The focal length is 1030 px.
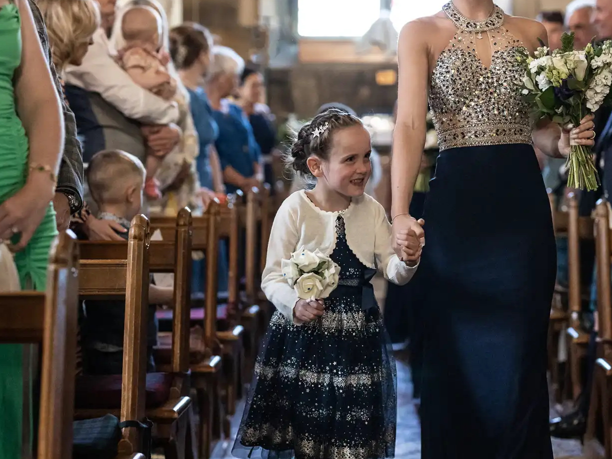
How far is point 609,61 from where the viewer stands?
3135 mm

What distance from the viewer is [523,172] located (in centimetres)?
317

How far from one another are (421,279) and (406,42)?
0.79 metres

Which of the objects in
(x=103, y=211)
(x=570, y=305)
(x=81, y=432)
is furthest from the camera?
(x=570, y=305)

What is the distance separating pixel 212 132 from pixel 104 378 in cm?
312

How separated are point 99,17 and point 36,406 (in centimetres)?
206

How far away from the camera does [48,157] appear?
8.39 ft

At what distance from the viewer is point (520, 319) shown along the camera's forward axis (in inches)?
124

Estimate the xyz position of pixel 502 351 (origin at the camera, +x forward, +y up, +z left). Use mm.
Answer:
(3172, -378, -607)

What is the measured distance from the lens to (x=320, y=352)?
333cm

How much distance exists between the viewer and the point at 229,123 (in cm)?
783

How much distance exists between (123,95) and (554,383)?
3270 mm

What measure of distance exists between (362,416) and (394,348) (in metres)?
4.85

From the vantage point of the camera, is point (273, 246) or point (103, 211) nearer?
point (273, 246)

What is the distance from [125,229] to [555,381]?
332 cm

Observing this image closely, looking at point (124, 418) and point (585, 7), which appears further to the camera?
point (585, 7)

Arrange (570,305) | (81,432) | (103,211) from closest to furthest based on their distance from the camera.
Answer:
(81,432) < (103,211) < (570,305)

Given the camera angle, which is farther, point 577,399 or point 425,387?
point 577,399

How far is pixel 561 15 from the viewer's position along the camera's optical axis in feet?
25.5

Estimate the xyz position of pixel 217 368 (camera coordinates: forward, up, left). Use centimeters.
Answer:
(453, -60, 38)

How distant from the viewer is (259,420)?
133 inches

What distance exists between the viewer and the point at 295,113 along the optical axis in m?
12.7

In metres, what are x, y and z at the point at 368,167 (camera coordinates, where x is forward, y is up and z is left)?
(3.39, 0.20, -0.21)
